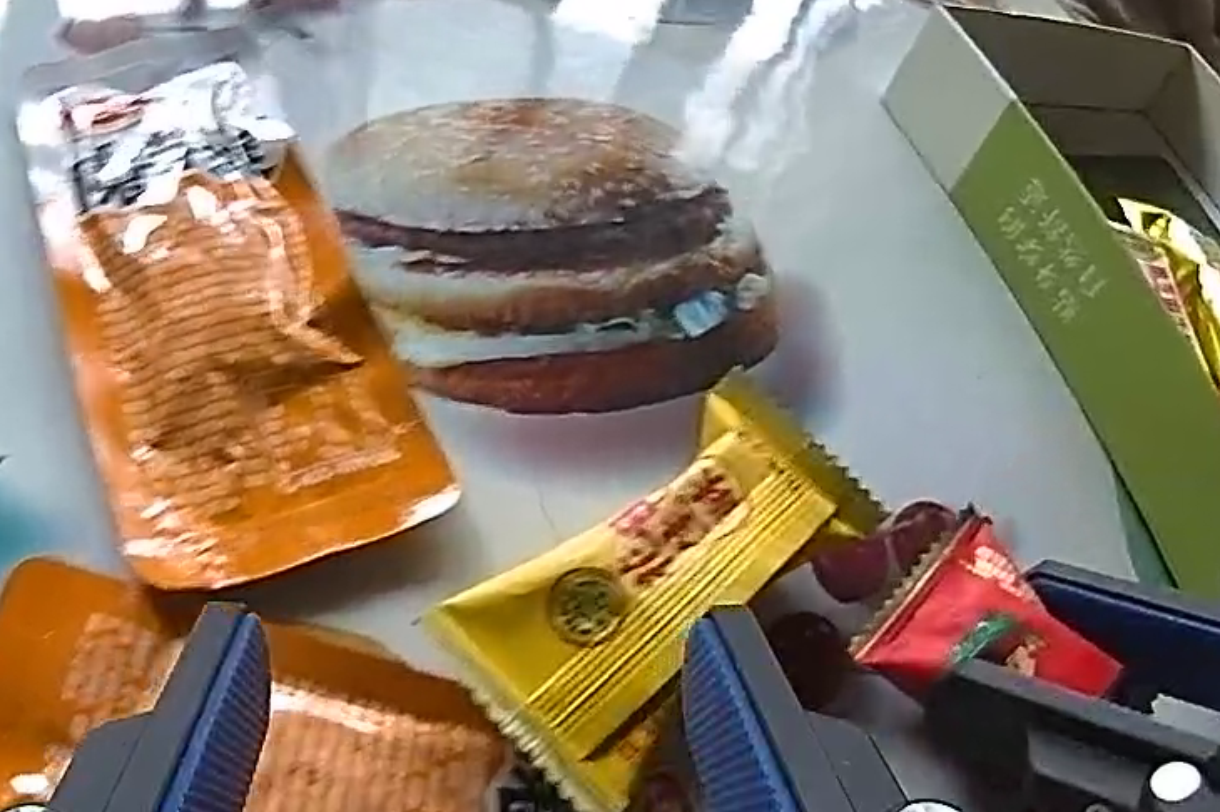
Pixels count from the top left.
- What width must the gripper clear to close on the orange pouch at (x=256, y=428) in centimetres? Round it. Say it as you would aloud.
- Five centimetres
